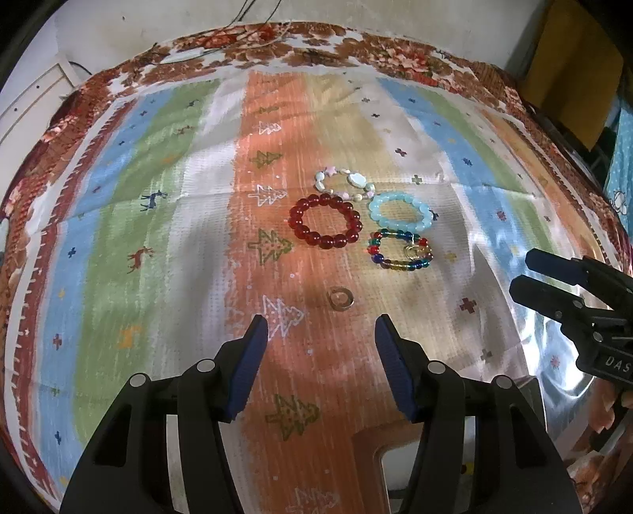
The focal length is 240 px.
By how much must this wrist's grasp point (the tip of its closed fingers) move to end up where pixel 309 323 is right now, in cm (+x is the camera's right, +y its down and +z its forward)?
(-0.9, 1.7, 6.5)

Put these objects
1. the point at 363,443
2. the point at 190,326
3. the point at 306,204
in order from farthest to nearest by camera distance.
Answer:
the point at 306,204, the point at 190,326, the point at 363,443

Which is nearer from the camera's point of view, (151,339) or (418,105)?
(151,339)

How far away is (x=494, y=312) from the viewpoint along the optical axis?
21.4cm

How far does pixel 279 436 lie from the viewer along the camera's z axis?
5.71 inches

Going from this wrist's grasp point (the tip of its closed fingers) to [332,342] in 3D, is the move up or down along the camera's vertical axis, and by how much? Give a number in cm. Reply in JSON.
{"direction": "down", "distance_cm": 3.1}

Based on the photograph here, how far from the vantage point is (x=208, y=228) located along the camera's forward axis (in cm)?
22.5

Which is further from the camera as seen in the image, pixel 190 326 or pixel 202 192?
pixel 202 192

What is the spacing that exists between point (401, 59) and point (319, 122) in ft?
1.89

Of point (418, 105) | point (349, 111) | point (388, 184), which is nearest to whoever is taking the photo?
point (388, 184)

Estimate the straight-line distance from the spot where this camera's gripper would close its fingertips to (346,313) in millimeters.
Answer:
76

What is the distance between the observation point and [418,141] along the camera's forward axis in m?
0.34

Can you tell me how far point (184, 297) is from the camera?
0.19 metres

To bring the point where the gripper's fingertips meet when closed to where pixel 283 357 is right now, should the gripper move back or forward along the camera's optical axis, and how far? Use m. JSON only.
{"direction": "forward", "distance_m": 0.047}

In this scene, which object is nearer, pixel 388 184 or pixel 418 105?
pixel 388 184

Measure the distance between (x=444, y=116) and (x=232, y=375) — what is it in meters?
0.60

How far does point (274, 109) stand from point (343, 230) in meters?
0.26

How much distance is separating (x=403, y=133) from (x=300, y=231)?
264mm

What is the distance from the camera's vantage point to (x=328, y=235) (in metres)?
0.24

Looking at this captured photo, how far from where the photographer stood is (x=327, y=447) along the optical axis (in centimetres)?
14.6

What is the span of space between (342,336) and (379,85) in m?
0.55

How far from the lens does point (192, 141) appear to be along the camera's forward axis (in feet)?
0.96

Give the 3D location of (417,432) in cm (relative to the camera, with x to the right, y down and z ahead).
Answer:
(8.1, 14.4, 15.5)

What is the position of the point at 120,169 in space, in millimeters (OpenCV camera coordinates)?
(-304, -139, 255)

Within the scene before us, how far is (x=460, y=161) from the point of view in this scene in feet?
1.10

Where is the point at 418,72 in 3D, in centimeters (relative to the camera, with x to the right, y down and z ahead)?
(31.2, -60.4, 55.7)
